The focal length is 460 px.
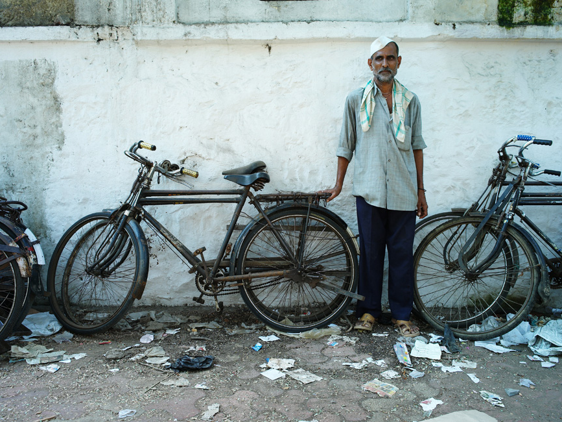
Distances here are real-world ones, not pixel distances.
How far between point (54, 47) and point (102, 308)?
2.42 meters

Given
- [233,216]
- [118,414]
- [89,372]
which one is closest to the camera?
[118,414]

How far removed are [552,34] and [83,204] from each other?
449 centimetres

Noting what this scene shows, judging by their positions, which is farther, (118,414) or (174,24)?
(174,24)

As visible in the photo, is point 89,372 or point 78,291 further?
point 78,291

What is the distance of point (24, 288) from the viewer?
3.52 meters

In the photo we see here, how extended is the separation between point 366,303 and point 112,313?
2.25 meters

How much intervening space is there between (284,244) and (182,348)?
3.76 feet

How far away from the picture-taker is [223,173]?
384 centimetres

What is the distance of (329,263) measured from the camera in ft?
13.5

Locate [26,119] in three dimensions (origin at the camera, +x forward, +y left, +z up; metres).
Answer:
(4.21, 2.33, 0.83)

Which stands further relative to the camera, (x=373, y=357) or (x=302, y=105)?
(x=302, y=105)

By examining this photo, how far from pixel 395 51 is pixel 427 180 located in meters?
1.22

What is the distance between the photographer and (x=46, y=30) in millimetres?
4080

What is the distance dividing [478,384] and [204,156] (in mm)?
2859

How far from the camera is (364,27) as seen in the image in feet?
13.2

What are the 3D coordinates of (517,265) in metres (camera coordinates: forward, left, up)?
(3.89, -2.02, -0.46)

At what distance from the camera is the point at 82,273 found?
4.09 meters

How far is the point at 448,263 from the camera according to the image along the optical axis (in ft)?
12.9

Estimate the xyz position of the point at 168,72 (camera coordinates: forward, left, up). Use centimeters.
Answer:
(414, 102, 125)

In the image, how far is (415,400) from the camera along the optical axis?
9.38 feet

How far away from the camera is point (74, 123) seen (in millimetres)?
4204

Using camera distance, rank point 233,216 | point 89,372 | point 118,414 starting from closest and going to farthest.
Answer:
point 118,414, point 89,372, point 233,216
